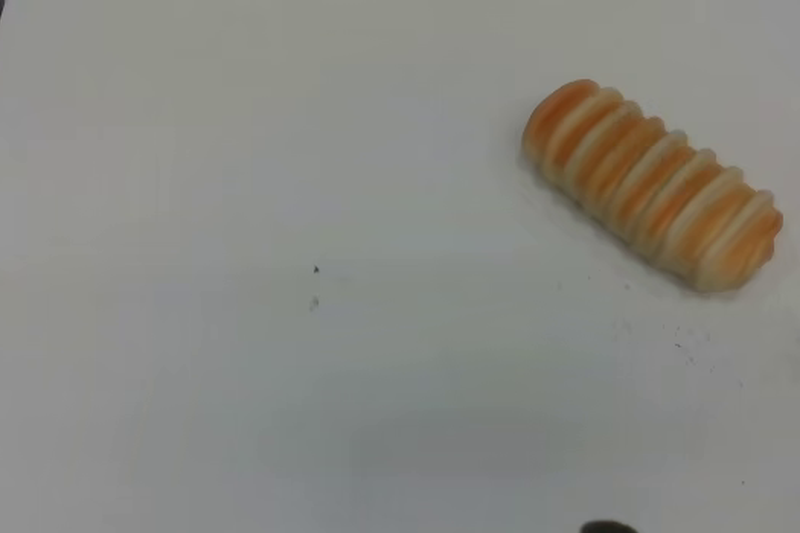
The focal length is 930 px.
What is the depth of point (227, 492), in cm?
42.7
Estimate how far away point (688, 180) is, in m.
0.457
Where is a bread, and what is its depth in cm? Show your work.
Location: (683, 209)
Opposite edges: (534, 111), (763, 261)
Size in the image = √((763 − 534)² + (261 − 111)²) = 274 px
Real size ≈ 13.7 cm
Depth = focal length × real size ÷ size in the image = 930 × 13.7 ÷ 274 = 46.5 cm
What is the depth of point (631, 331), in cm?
46.5
